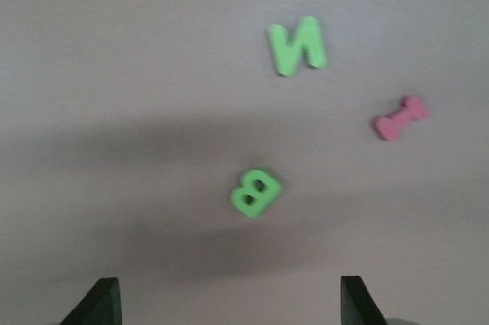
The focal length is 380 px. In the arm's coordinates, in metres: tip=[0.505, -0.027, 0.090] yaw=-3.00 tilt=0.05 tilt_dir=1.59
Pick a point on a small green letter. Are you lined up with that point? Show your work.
Small green letter: pixel (259, 190)
Where the gripper would land: (238, 213)
Gap right in the picture ≈ 0.013 m
Gap up in the picture ≈ 0.014 m
Picture right, in the arm's axes = (cos(yaw), sin(yaw)) = (cos(-3.00), sin(-3.00)) = (-0.990, -0.141)
Picture up, in the arm's axes = (-sin(yaw), cos(yaw)) = (0.141, -0.990)
Move = gap right * picture right + gap up * picture up = 0.013 * (-0.990, -0.141) + 0.014 * (0.141, -0.990) = (-0.011, -0.016) m
Goal = tip + move = (0.505, -0.027) + (-0.011, -0.016) = (0.494, -0.043) m
Distance to move = sqrt((-0.011)^2 + (-0.016)^2) = 0.019 m
Lined up (within 0.02 m)? 0.019 < 0.02, so yes
